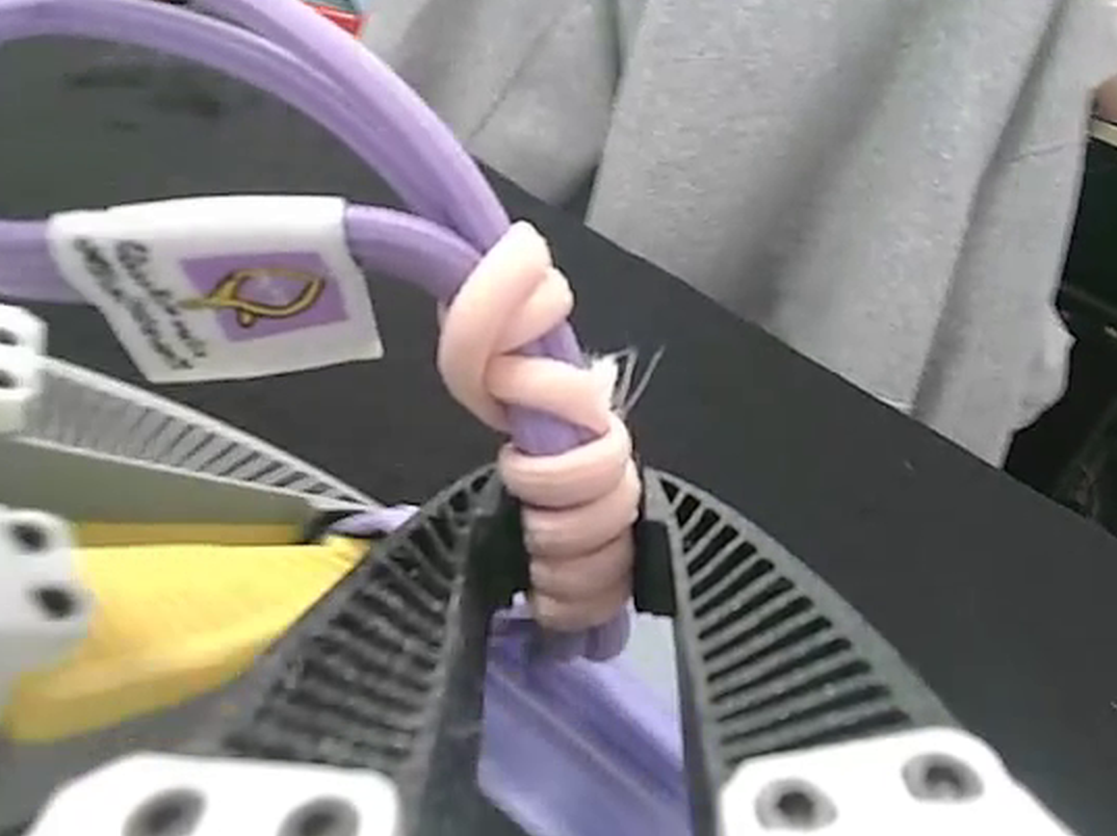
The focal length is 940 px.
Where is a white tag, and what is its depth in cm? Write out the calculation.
Position in the image: (217, 288)
Endpoints: (91, 302), (358, 272)
Size in pixels = √((358 − 91)² + (302 − 272)²) = 269 px
Physical size ≈ 3.0 cm
Distance = focal length × physical size ÷ size in pixels = 940 × 3.0 ÷ 269 = 10.5 cm
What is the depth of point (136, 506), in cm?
15.5
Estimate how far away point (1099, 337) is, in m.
1.479
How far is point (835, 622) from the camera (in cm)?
9.5
